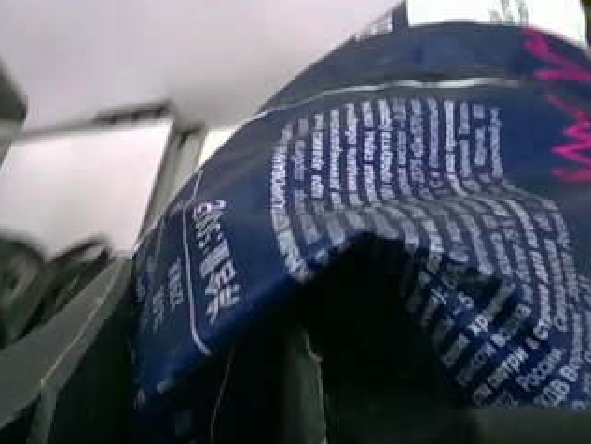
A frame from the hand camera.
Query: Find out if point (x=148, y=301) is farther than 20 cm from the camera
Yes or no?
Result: No
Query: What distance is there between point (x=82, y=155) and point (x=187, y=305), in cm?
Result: 77.5 cm
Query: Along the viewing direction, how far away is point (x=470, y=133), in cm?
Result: 10.9 cm
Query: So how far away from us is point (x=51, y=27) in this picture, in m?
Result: 0.762 m
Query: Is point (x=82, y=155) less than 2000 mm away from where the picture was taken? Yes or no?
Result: Yes
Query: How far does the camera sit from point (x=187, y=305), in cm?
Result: 9.9 cm
